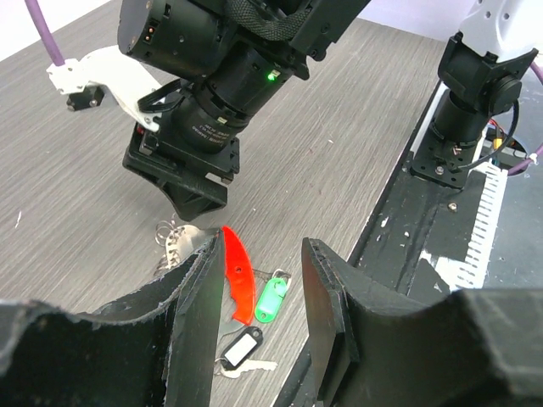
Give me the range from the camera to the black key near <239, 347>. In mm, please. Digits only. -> 322
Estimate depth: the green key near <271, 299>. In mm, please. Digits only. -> 345
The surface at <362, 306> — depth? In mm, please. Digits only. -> 64
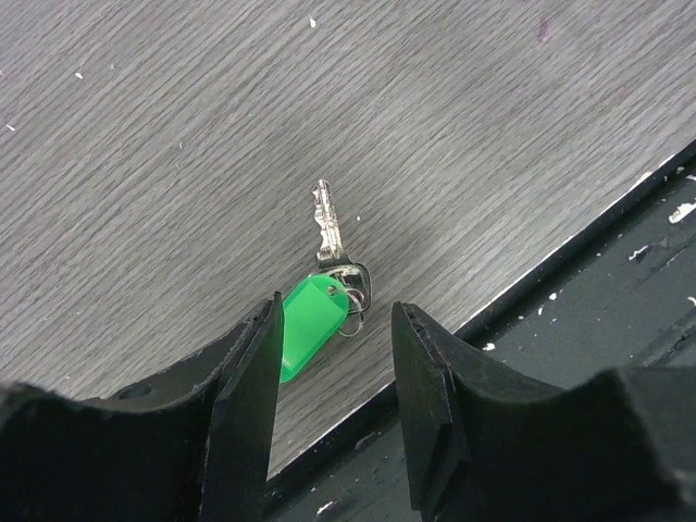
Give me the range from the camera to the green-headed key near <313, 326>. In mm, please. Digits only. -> 156
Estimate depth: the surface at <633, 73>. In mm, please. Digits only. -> 160
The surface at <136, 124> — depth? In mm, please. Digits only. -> 167
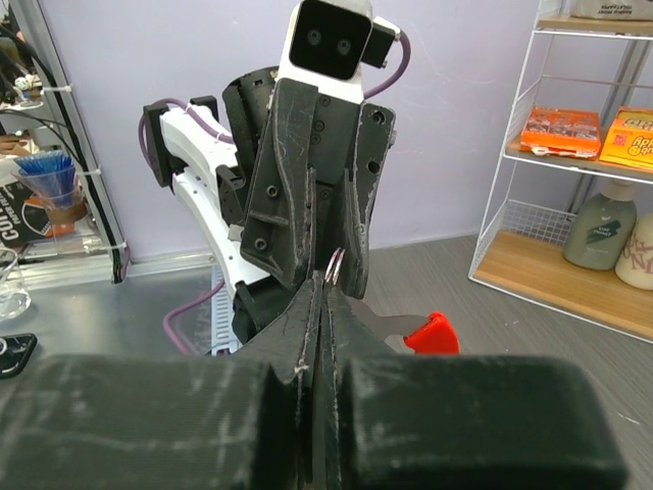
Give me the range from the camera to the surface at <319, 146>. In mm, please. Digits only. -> 225
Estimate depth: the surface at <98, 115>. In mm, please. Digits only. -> 626
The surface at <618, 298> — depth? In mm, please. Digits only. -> 657
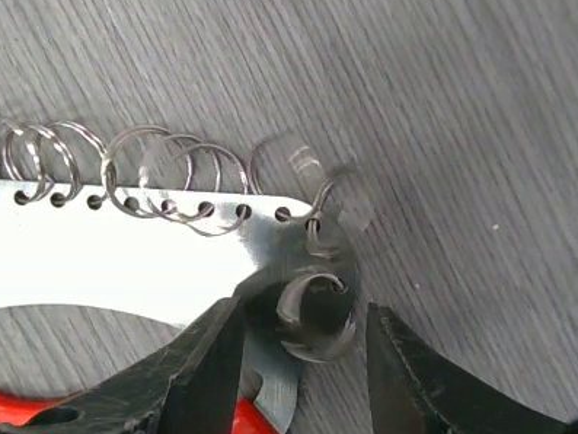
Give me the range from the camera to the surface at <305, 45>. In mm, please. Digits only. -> 150
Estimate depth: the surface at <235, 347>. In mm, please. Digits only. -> 134
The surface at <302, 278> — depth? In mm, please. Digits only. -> 154
